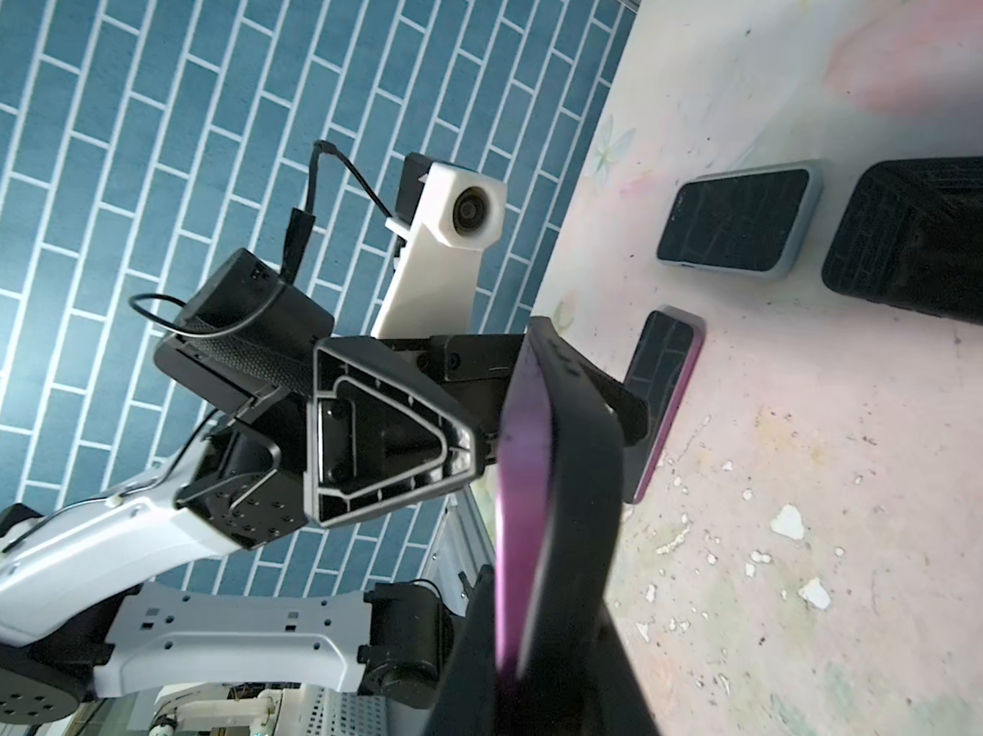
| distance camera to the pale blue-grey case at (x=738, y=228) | 37.1 cm |
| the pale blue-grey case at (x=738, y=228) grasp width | 7.9 cm |
